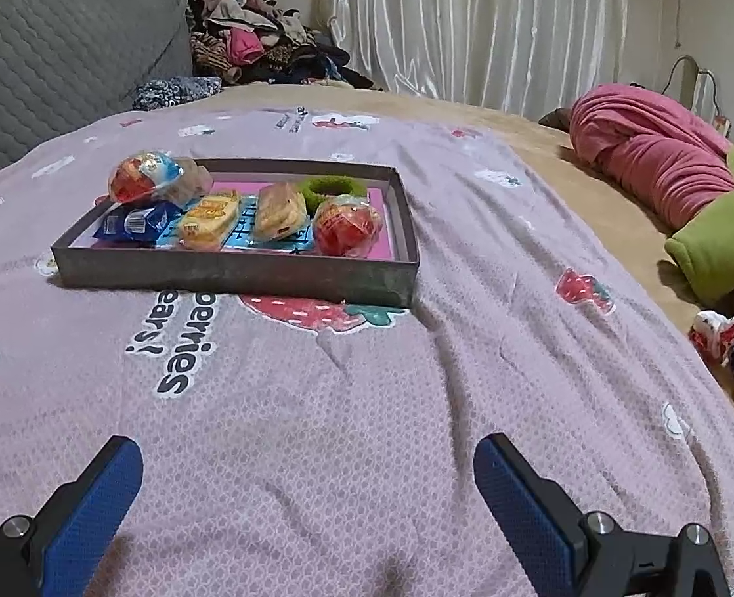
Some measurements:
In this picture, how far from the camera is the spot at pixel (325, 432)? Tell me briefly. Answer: Roughly 7.2 in.
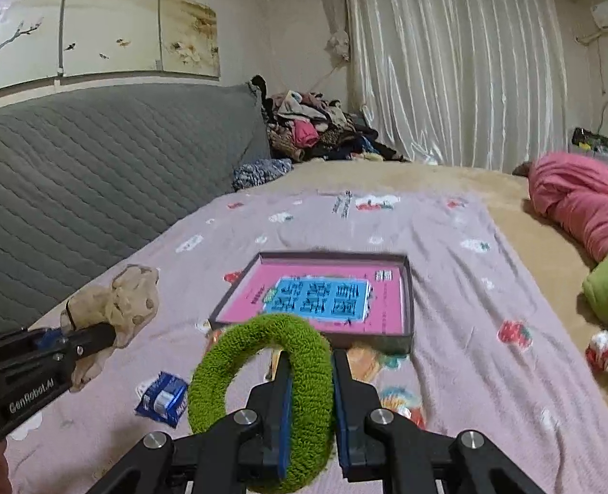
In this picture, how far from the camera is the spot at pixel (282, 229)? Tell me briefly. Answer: Roughly 30.5 in.
